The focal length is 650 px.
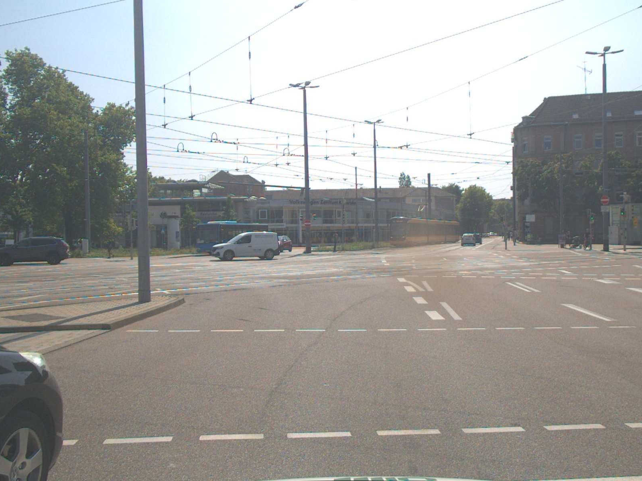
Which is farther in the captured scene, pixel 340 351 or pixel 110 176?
pixel 110 176

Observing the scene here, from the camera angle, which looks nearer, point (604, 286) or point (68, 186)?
point (604, 286)

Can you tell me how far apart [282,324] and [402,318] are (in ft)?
8.34

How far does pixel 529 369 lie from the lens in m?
7.63

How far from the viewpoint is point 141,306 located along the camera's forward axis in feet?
44.3

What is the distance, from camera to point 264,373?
7493 mm

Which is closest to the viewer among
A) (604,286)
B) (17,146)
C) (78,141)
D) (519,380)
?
(519,380)

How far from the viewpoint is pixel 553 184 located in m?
77.7

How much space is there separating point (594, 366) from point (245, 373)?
417 centimetres

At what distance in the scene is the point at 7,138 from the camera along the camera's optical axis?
59903 millimetres

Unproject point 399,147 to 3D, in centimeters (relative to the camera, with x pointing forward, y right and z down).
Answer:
(3154, 384, -433)

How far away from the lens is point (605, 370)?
24.7 ft

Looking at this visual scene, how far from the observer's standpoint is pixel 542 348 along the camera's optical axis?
895cm

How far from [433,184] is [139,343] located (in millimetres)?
48487

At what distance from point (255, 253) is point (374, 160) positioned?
36447 mm

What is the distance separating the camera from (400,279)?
72.3ft

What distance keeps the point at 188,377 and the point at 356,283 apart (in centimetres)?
1322

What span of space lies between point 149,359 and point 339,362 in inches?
92.9

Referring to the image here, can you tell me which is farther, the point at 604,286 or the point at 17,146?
the point at 17,146

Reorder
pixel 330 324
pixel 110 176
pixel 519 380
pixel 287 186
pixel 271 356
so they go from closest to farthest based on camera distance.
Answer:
pixel 519 380
pixel 271 356
pixel 330 324
pixel 287 186
pixel 110 176

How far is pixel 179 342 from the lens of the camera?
9559 millimetres

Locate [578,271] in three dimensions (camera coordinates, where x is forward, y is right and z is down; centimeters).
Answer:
(2565, 1035, 118)

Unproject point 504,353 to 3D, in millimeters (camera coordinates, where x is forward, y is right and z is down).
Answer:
(8584, 2451, 1448)
